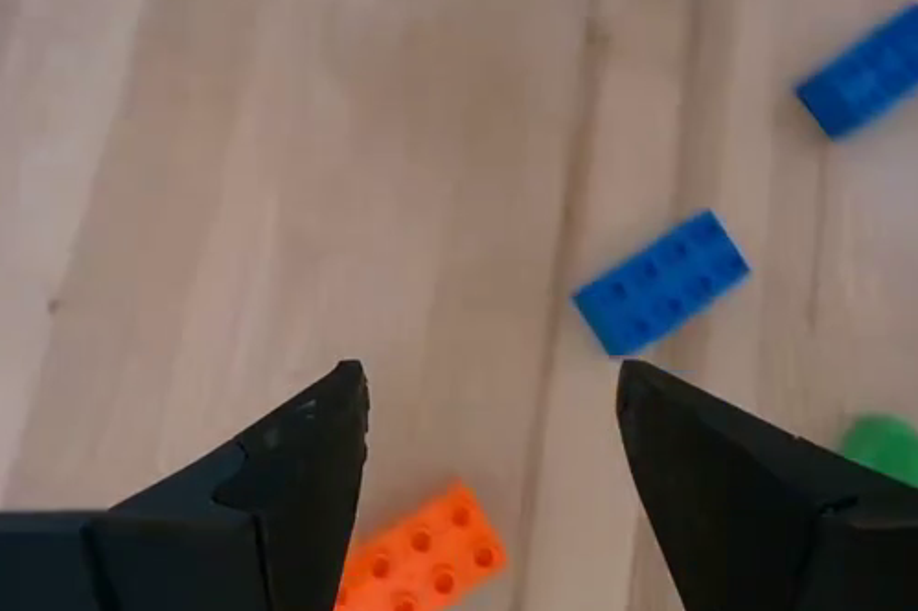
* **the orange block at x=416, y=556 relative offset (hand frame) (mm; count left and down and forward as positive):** (17, 97, 63)
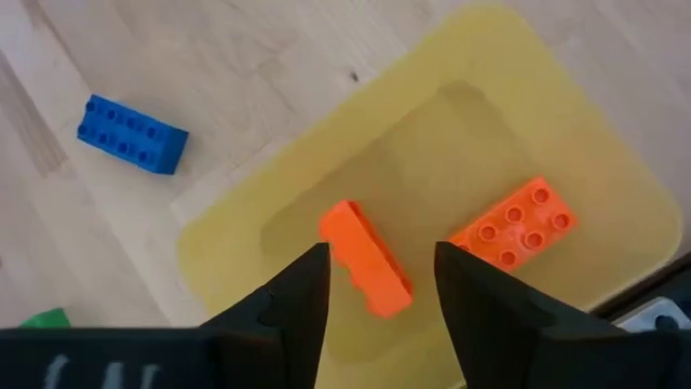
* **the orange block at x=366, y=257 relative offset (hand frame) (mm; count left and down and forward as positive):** (1, 38, 64)
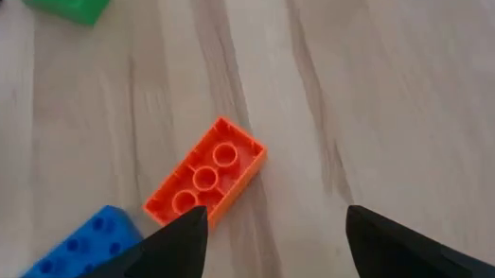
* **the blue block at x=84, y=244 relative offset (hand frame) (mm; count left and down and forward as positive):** (92, 35, 34)
